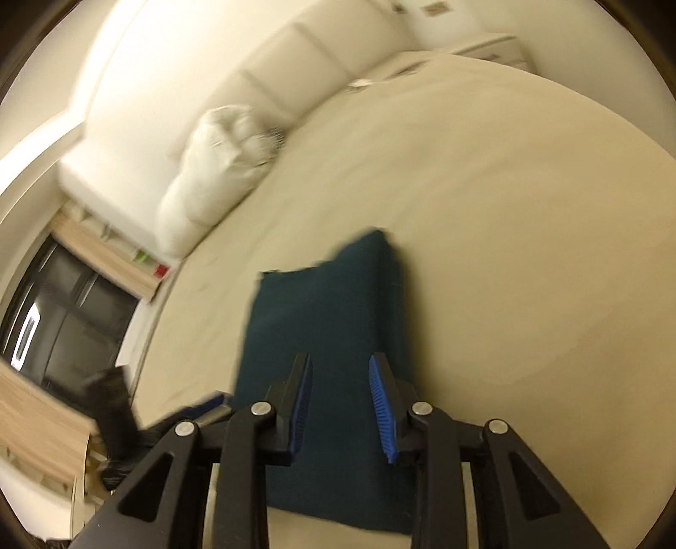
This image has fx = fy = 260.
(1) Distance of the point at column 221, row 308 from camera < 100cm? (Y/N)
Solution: Y.
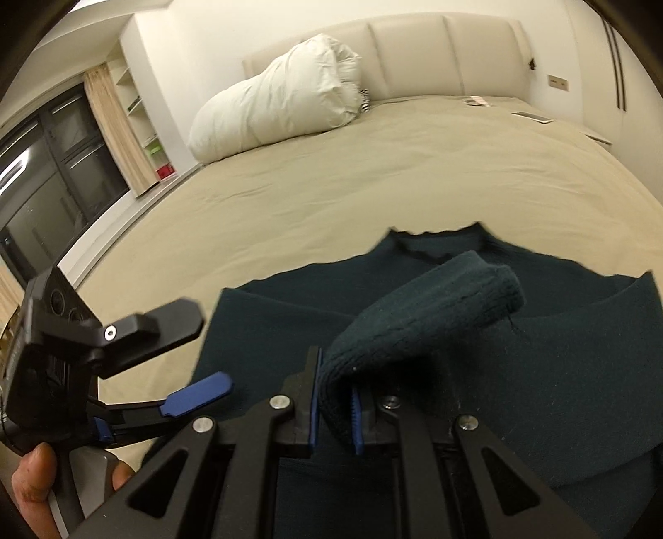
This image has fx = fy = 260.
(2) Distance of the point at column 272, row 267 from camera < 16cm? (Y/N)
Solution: N.
